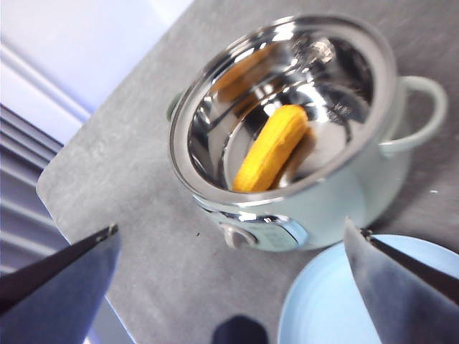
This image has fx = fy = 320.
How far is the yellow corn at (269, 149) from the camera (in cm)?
36.9
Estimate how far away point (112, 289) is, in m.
0.471
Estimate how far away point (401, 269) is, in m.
0.095
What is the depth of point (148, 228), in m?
0.501
